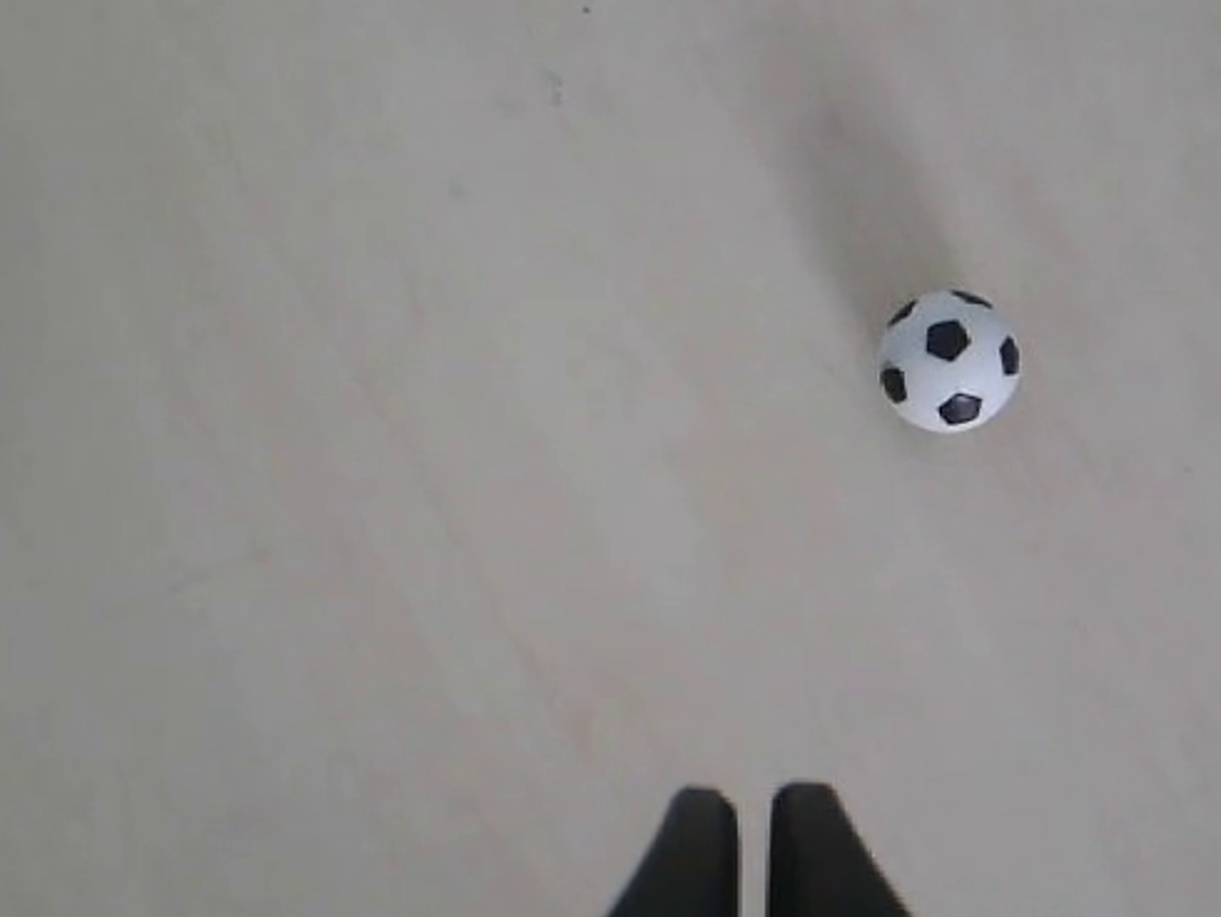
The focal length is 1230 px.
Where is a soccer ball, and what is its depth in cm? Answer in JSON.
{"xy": [950, 355], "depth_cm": 29.1}
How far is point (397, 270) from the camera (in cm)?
34.1
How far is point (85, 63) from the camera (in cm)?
35.4
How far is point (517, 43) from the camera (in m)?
0.344
